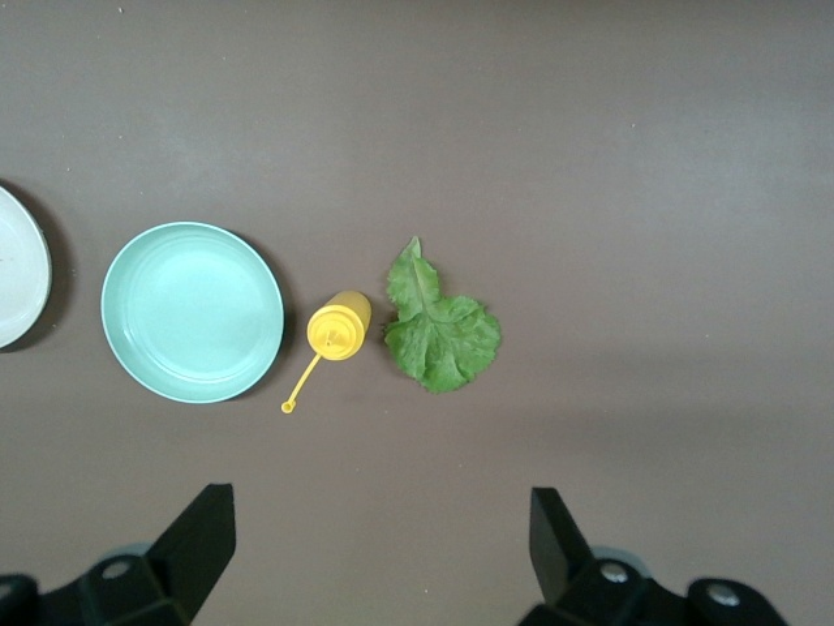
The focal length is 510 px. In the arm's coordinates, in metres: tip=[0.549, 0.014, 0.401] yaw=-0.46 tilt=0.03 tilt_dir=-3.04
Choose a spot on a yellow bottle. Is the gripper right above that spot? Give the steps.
Yellow bottle: at (336, 326)
Spot straight below the gripper: (414, 323)
Error right in the picture: about -0.061 m
Error up in the picture: about 0.019 m
Picture right, in the arm's axes = (cos(yaw), sin(yaw)) = (cos(-0.46), sin(-0.46)) = (0.896, -0.444)
Picture up, in the arm's axes = (-sin(yaw), cos(yaw)) = (0.444, 0.896)
Move = error right * picture right + error up * picture up = -0.061 * (0.896, -0.444) + 0.019 * (0.444, 0.896) = (-0.046, 0.044) m
Goal = tip + move = (0.549, 0.014) + (-0.046, 0.044) = (0.503, 0.058) m
Distance to move = sqrt((-0.046)^2 + 0.044^2) = 0.064 m
Lined up (within 0.02 m)? 0.064 >= 0.02, so no
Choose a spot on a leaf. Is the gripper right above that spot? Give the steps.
Leaf: at (441, 339)
Spot straight below the gripper: (414, 323)
Error right in the picture: about 0.028 m
Error up in the picture: about -0.018 m
Picture right, in the arm's axes = (cos(yaw), sin(yaw)) = (cos(-0.46), sin(-0.46)) = (0.896, -0.444)
Picture up, in the arm's axes = (-sin(yaw), cos(yaw)) = (0.444, 0.896)
Move = error right * picture right + error up * picture up = 0.028 * (0.896, -0.444) + (-0.018) * (0.444, 0.896) = (0.017, -0.029) m
Goal = tip + move = (0.549, 0.014) + (0.017, -0.029) = (0.566, -0.015) m
Distance to move = sqrt(0.017^2 + (-0.029)^2) = 0.034 m
Lined up (within 0.02 m)? 0.034 >= 0.02, so no
